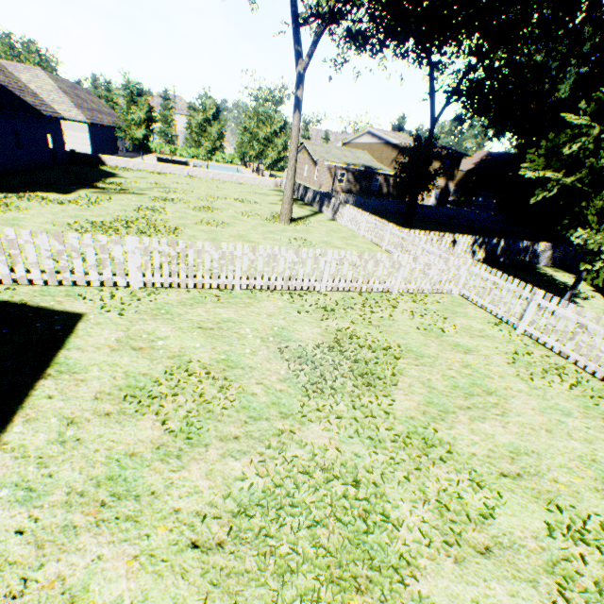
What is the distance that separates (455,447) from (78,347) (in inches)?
248

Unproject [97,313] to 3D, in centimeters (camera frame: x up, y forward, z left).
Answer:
(-24, 622, 421)

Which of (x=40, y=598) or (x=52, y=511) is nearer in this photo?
(x=40, y=598)

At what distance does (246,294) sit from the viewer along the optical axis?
806cm

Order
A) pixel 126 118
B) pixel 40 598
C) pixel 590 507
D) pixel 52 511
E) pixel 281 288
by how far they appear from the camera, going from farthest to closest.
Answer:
pixel 126 118, pixel 281 288, pixel 590 507, pixel 52 511, pixel 40 598

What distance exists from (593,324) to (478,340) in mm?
2287

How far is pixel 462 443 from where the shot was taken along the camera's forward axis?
180 inches

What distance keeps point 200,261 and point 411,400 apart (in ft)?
18.7

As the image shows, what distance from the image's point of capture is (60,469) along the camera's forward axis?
337 cm

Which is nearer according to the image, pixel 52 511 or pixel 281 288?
pixel 52 511

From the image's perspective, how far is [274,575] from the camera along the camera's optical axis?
110 inches

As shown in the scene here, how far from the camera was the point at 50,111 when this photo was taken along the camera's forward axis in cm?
2397

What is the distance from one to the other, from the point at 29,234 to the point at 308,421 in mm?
6870

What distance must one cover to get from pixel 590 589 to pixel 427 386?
302cm

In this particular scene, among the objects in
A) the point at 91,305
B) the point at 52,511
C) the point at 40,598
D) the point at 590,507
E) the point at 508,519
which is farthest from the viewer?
the point at 91,305

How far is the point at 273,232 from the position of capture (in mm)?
14750

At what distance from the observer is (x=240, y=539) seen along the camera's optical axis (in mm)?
3018

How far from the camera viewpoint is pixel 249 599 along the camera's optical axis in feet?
8.61

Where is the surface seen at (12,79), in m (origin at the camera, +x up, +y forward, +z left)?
(16.72, 22.72, 21.76)

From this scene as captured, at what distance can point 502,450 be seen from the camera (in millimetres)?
4543

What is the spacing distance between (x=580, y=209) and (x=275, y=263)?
9.04 m

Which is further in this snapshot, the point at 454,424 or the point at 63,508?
the point at 454,424

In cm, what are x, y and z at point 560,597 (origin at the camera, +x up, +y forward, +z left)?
(-291, 297, -254)
